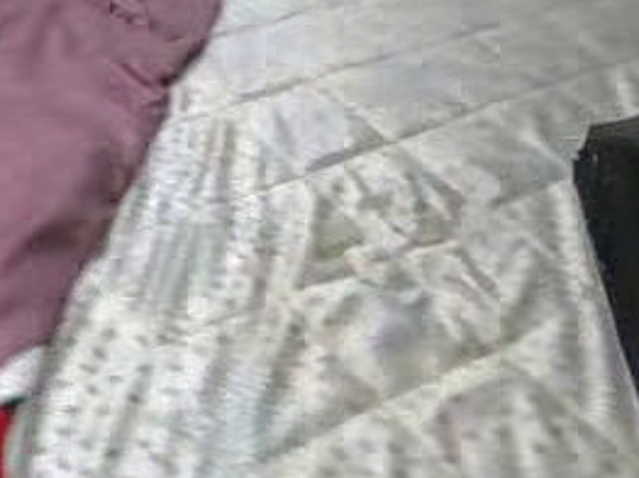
Operator: So which is further, the spot at pixel <220, 259> or the spot at pixel <632, 45>?
Robot: the spot at pixel <632, 45>
Operator: How far is the spot at pixel <510, 252> from where the picture was taken?
Robot: ~72.4 cm
Operator: Distance between the spot at pixel <632, 45> and the spot at pixel <206, 254> please
Robot: ~53.1 cm
Operator: The spot at pixel <425, 196> is how far from the camera?
Robot: ~75.4 cm
Operator: The spot at pixel <206, 254> vs the spot at pixel <437, 96>, which is nearer the lens?
Robot: the spot at pixel <206, 254>
Operator: how far apart the spot at pixel <510, 252> and the spot at pixel <437, 96>
Robot: ~19.0 cm
